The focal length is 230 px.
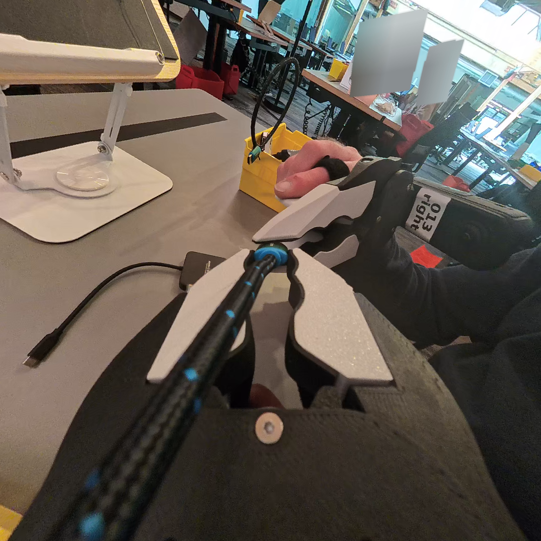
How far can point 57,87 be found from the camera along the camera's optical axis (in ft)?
5.715

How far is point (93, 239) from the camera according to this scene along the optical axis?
0.981 feet

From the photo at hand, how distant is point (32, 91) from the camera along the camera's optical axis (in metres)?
1.417

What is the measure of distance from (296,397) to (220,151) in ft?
1.853

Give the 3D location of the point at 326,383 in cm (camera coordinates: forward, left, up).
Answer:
(6.5, -1.6, -3.2)

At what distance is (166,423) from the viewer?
0.050m

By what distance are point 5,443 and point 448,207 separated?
1.254 ft

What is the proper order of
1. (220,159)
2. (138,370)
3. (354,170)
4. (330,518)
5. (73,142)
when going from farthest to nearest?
(220,159), (73,142), (354,170), (138,370), (330,518)

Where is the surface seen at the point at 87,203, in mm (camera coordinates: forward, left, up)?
(326, 263, 96)

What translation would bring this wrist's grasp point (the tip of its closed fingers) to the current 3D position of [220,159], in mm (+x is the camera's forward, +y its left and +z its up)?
(404, 121, 257)

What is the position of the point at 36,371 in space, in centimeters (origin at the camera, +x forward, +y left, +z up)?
(20.1, 20.7, -9.0)

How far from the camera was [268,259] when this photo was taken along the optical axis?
0.113 m

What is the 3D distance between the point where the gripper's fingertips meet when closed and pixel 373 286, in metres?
0.322

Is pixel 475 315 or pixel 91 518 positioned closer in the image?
pixel 91 518

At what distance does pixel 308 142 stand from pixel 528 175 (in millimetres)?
4550

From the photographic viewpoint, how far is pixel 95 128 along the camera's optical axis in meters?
0.446

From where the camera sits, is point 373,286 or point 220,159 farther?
point 220,159

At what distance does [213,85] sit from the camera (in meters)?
2.388

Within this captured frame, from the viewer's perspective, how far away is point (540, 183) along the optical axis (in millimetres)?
1896

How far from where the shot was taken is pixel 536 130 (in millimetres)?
3273

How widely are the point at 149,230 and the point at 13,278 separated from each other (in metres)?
0.151

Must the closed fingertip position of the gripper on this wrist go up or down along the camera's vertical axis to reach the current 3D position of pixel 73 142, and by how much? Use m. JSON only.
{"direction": "up", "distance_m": 0.215}

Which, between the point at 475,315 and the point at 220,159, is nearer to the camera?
the point at 475,315

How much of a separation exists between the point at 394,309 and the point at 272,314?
244mm

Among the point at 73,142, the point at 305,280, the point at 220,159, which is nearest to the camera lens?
the point at 305,280

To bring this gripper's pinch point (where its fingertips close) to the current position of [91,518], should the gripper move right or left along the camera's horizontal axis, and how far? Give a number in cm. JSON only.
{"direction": "left", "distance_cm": 3.0}
